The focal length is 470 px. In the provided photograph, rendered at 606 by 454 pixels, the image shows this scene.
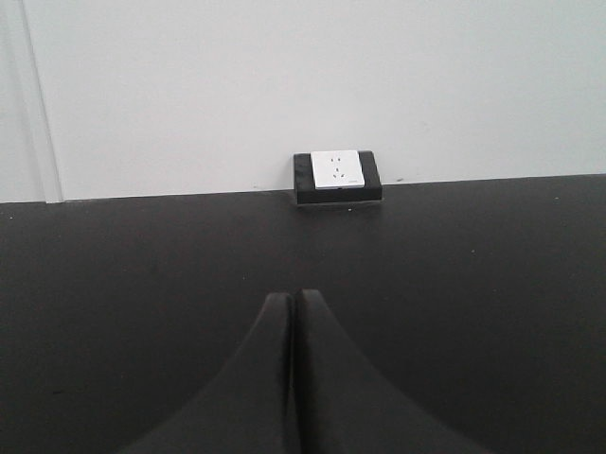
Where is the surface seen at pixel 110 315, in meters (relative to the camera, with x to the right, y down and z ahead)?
(-0.192, 0.114, 0.490)

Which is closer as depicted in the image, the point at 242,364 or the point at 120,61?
the point at 242,364

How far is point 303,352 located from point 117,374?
0.360 meters

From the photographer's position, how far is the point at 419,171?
2.925 ft

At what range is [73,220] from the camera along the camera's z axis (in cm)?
75.8

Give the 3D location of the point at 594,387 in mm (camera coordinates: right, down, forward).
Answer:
(237, 144, 371)

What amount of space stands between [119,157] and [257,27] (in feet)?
1.097

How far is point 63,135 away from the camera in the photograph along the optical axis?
0.822 m

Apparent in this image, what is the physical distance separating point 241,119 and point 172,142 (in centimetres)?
13.1

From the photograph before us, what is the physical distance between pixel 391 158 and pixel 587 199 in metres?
0.328

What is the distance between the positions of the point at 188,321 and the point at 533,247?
0.448 m

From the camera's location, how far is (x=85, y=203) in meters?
0.841

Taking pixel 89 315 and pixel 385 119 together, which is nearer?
pixel 89 315

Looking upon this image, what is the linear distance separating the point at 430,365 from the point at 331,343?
34.9 centimetres

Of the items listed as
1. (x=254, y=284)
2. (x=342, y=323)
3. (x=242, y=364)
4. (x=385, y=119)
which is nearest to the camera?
(x=242, y=364)

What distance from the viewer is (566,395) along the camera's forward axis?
0.363 meters

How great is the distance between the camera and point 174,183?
0.867m

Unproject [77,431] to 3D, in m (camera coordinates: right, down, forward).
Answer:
(-0.159, 0.166, 0.344)

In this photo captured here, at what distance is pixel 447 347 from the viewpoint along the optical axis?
0.423 metres

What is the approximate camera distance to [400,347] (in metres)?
0.425

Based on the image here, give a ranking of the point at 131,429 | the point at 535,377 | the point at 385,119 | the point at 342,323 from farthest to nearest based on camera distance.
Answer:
the point at 385,119 > the point at 342,323 > the point at 535,377 > the point at 131,429

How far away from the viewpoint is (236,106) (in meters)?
0.825
